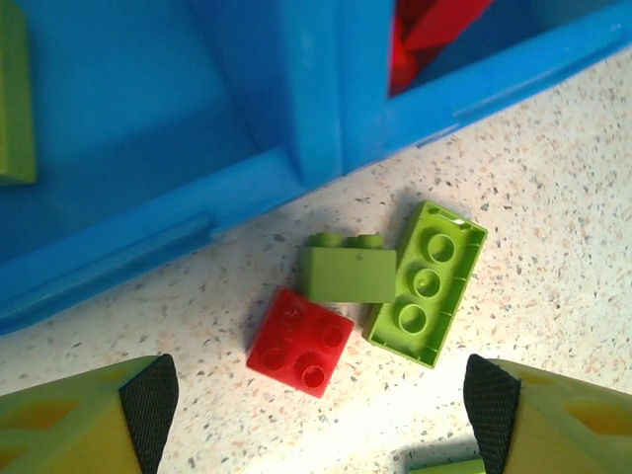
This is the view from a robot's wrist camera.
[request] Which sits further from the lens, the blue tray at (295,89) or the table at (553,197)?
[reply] the table
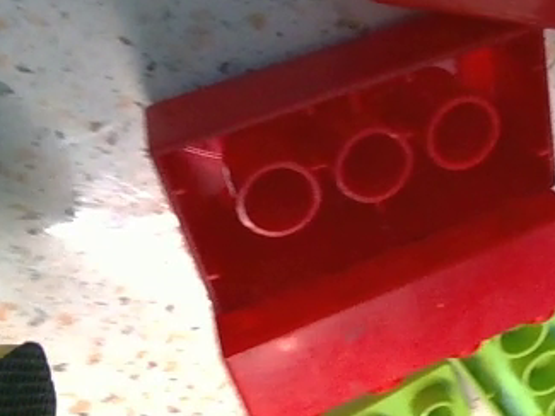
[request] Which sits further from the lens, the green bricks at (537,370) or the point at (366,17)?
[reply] the green bricks at (537,370)
